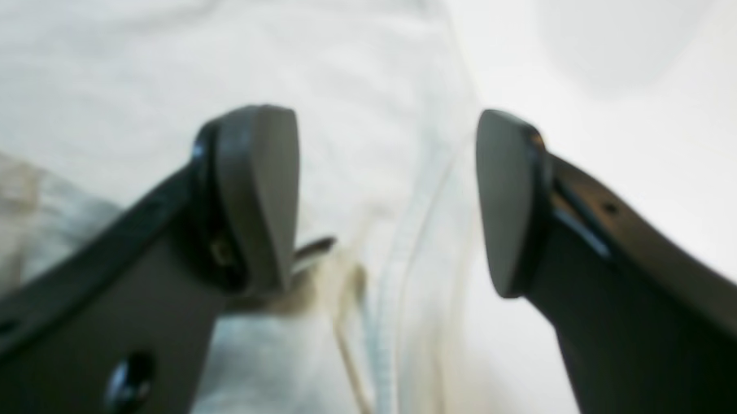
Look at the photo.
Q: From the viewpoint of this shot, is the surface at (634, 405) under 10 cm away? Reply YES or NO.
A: YES
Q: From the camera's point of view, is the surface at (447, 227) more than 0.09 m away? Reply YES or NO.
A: YES
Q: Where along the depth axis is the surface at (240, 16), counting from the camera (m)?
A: 0.219 m
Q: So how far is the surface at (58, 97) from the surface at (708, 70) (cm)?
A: 31.6 cm
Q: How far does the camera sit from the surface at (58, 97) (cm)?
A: 20.7 cm
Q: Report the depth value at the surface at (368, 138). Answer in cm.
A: 20.2 cm
